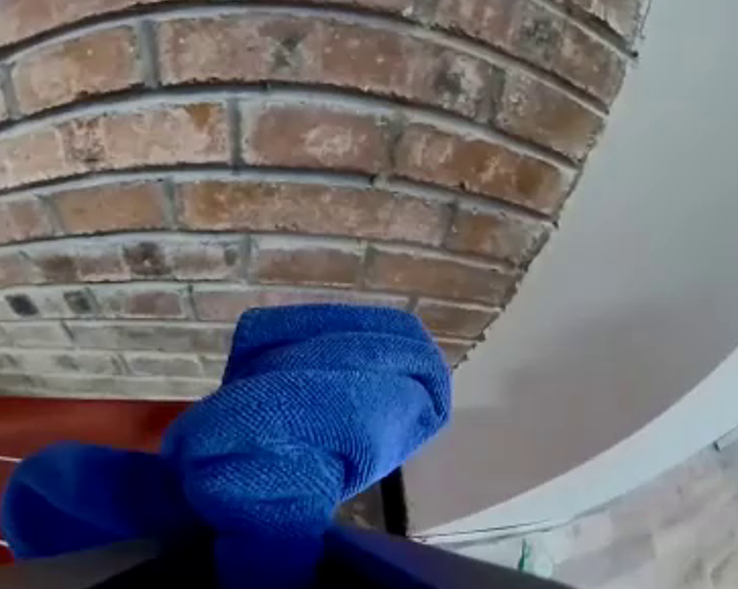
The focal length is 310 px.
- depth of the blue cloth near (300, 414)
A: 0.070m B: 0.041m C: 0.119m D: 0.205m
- A: 0.070m
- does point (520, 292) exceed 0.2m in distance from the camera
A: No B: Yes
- B: Yes
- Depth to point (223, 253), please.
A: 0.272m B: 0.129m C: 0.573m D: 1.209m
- A: 0.272m
